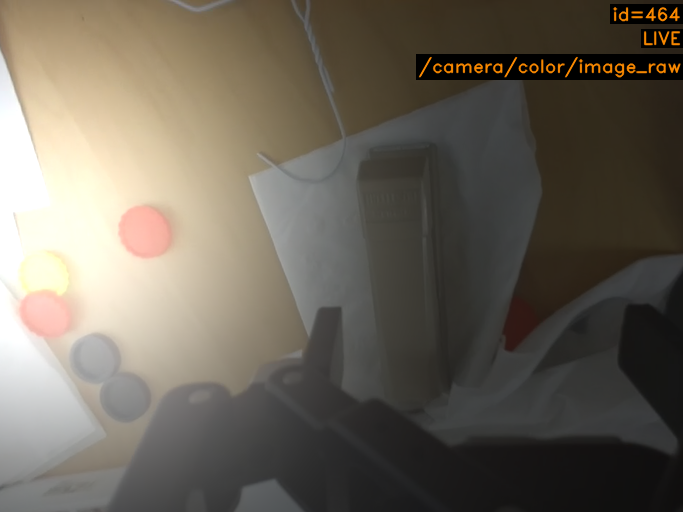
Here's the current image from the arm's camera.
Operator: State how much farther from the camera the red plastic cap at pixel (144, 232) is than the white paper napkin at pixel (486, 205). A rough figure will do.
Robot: 6 centimetres.
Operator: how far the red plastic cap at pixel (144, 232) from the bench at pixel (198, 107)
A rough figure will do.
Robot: 8 centimetres.
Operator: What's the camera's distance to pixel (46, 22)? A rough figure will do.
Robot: 33 centimetres.
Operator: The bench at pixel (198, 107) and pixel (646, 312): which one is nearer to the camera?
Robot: Pixel (646, 312).
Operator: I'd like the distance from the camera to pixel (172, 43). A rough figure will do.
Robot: 31 centimetres.
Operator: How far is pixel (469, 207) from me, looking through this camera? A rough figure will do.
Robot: 28 centimetres.
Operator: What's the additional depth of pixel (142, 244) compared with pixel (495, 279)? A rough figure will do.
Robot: 6 centimetres.
